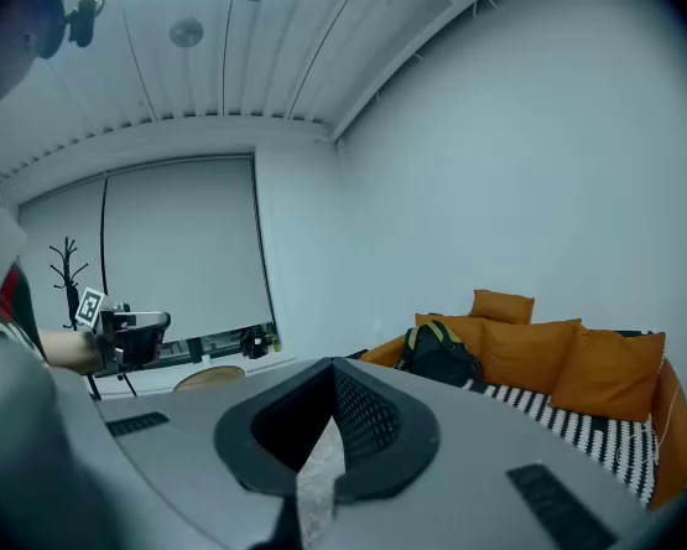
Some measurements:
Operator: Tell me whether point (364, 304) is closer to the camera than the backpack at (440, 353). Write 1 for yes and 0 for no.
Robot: 0
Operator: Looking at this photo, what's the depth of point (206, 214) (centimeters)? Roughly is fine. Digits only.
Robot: 140
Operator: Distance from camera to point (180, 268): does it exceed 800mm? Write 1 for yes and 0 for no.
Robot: 1
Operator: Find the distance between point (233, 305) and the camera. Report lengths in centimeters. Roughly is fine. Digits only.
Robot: 151
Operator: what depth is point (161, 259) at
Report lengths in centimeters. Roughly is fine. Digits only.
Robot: 121
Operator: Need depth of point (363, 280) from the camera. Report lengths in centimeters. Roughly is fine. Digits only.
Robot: 199
